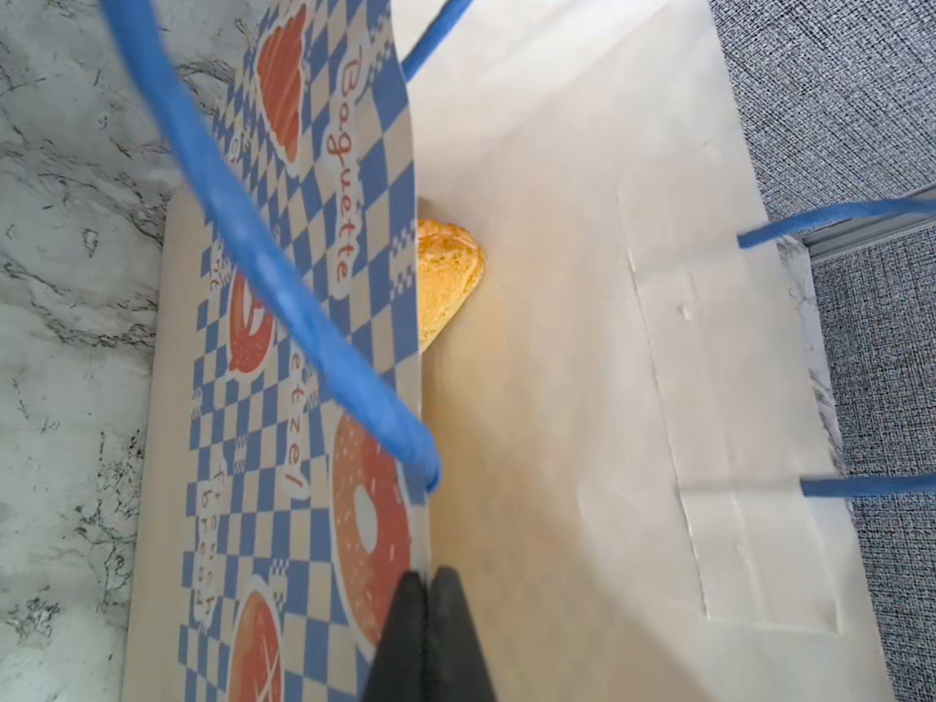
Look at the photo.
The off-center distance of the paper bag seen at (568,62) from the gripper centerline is 6.7 centimetres to the right.
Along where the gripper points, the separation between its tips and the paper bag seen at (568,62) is 18.3 centimetres.
